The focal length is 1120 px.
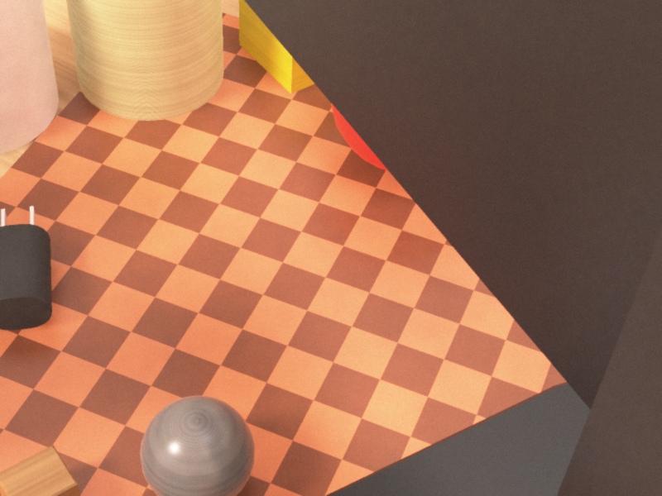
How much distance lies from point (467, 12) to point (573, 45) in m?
0.046

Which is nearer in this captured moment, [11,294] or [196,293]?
[11,294]

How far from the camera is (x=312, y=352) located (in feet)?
1.580

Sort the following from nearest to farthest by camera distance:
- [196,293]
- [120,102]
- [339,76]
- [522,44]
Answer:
[522,44]
[339,76]
[196,293]
[120,102]

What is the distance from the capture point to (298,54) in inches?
16.64

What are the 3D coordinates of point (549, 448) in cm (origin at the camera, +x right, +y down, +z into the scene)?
(8.7, 8.0, 44.3)

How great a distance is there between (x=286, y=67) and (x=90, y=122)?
0.106 m

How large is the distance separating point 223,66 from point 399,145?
0.246 meters

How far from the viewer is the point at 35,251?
1.589ft

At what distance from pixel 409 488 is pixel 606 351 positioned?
0.470ft

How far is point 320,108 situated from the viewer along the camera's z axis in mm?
590

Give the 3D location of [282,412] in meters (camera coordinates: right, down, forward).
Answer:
(-0.020, 0.068, 0.460)

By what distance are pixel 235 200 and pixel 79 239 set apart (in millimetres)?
76

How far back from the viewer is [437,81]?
338 mm

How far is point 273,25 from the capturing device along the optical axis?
1.425ft

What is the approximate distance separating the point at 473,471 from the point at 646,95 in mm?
216

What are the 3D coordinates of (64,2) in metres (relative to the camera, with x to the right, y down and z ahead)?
(-0.153, -0.142, 0.643)

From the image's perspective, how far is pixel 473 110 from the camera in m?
0.326

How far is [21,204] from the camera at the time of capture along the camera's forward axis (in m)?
0.532

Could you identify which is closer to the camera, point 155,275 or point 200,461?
point 200,461

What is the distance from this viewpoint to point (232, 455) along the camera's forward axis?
40.5 centimetres

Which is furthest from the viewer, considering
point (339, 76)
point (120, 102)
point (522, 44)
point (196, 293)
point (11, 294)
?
point (120, 102)
